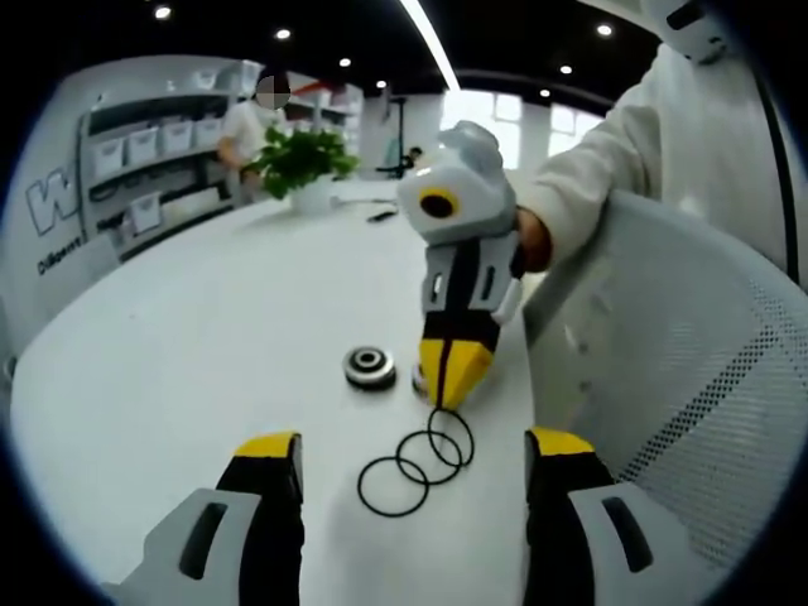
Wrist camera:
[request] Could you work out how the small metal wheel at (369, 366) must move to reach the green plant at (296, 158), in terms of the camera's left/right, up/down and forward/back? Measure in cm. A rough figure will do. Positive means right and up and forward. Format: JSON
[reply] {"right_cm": -30, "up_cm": 50, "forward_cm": 45}
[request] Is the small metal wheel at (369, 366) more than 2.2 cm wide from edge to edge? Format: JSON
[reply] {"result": true}
